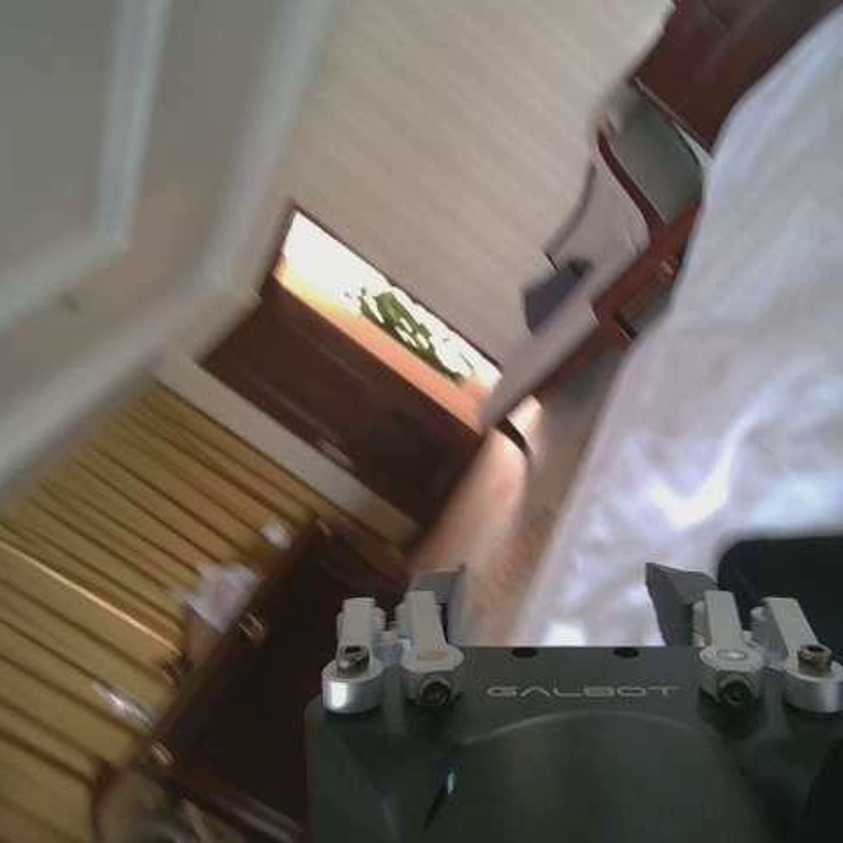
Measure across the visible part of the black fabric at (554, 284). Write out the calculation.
Actual size ~ 43.7 cm
Opposite edges: (524, 315), (580, 259)
Size in the image = sqrt((580 - 524)**2 + (315 - 259)**2) = 79 px
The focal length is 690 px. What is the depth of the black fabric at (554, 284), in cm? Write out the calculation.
Depth = focal length * actual size / size in the image = 690 * 43.7 / 79 = 381.7 cm
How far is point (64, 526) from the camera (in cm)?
382.4
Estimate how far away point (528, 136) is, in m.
3.538
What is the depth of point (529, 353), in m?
3.819
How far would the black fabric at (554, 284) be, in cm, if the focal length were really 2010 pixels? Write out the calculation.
Depth = focal length * actual size / size in the image = 2010 * 43.7 / 79 = 1111.9 cm
